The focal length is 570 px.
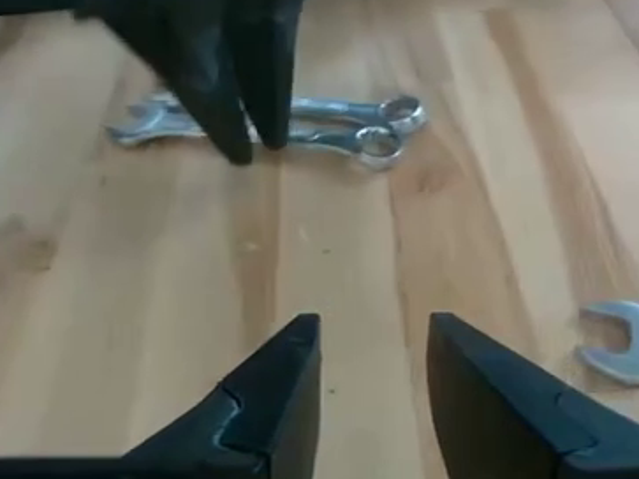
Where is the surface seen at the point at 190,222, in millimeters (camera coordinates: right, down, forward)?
(-52, -7, 236)

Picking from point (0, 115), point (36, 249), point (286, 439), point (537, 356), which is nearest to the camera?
point (286, 439)

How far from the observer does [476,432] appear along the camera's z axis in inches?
3.17

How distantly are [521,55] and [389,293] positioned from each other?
6.44 inches

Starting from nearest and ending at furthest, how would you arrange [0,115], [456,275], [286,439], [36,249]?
[286,439], [456,275], [36,249], [0,115]

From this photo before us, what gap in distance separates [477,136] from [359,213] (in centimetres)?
6.9

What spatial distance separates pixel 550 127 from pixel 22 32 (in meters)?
0.311

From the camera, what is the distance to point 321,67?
0.984 feet

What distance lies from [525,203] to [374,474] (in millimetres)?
122

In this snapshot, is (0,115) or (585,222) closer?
(585,222)

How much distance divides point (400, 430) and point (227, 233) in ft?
0.340

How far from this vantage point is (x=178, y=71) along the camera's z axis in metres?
0.208

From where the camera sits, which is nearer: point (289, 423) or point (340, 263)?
point (289, 423)

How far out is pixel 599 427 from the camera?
0.064 meters

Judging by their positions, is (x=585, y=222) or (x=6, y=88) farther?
(x=6, y=88)

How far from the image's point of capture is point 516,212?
22.3 centimetres

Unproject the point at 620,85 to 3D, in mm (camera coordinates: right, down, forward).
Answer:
(144, -74, 268)

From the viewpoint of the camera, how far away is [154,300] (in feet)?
0.696

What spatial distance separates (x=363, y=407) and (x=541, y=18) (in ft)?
0.805

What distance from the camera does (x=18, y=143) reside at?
28.1 centimetres

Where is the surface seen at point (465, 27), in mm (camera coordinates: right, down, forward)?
(81, -117, 313)

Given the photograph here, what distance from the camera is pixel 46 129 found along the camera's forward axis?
286 millimetres

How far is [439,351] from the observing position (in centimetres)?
9.6
